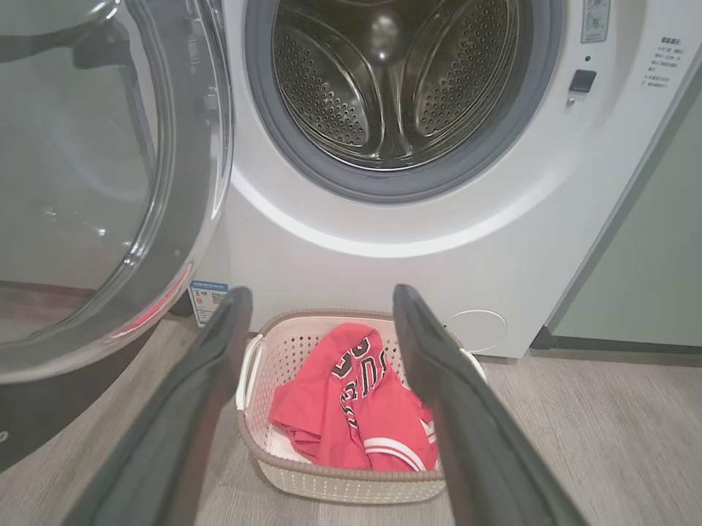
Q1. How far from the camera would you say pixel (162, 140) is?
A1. Pixel (162, 140) sits about 32.5cm away.

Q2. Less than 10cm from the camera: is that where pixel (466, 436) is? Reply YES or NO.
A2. YES

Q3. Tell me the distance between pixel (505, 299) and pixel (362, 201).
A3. Straight line: 28.1cm.

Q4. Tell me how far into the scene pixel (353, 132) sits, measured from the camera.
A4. Roughly 83.9cm from the viewpoint.

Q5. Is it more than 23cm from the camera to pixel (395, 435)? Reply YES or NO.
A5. YES

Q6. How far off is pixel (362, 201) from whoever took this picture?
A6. Estimated at 50.9cm.

